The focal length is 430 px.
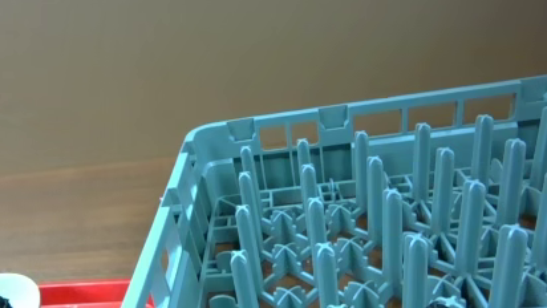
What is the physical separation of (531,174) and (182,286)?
34.4 cm

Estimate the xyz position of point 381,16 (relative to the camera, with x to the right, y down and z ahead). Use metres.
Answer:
(0.134, -0.174, 0.573)

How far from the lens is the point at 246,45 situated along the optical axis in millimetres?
588

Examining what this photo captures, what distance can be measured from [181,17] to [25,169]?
37.0cm

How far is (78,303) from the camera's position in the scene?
0.365m

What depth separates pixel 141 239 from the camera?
0.457 m

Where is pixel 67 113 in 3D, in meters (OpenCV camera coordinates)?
(-0.319, -0.063, 0.630)

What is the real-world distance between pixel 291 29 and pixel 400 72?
0.513 feet

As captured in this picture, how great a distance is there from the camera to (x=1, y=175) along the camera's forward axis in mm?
674

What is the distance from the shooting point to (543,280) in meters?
0.340

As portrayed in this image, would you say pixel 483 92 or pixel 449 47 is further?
pixel 449 47

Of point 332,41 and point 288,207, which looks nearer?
point 288,207

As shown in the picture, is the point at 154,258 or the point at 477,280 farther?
the point at 477,280

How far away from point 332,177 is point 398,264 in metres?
0.149

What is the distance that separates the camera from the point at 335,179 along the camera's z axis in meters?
0.475

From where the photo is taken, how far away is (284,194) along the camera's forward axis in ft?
1.564

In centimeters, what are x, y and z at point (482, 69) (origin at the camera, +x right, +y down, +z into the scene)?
(26.8, -10.9, 60.4)

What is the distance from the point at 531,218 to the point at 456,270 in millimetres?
114

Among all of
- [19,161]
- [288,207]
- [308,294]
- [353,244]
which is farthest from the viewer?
[19,161]

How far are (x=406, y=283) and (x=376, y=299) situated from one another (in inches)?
1.32

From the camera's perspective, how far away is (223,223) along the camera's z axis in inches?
17.43

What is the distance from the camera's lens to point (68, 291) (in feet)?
1.206

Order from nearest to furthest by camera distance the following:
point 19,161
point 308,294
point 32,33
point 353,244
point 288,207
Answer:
point 308,294
point 353,244
point 288,207
point 32,33
point 19,161
